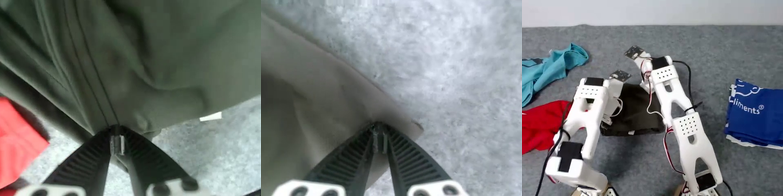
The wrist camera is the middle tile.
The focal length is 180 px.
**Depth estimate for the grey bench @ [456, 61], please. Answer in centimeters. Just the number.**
11.4

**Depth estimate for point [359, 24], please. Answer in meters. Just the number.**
0.104

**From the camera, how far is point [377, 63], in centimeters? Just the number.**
11.1

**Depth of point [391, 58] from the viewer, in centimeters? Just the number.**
11.1

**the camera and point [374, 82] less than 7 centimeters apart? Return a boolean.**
false

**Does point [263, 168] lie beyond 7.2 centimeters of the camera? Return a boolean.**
true

